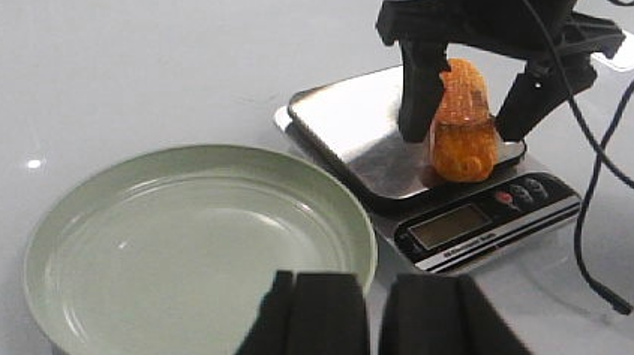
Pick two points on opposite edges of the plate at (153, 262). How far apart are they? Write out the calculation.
True size: about 19.2 cm
Edge pixels: (51, 340), (327, 174)
Apparent size = sqrt((327 - 51)^2 + (340 - 174)^2) = 322 px
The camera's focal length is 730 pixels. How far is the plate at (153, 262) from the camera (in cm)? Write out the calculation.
Depth = focal length * true size / apparent size = 730 * 19.2 / 322 = 43.5 cm
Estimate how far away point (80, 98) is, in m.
0.59
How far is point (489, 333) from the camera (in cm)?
9.2
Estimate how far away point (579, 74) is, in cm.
46.1
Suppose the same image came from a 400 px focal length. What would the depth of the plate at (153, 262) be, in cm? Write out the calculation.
Depth = focal length * true size / apparent size = 400 * 19.2 / 322 = 23.9 cm
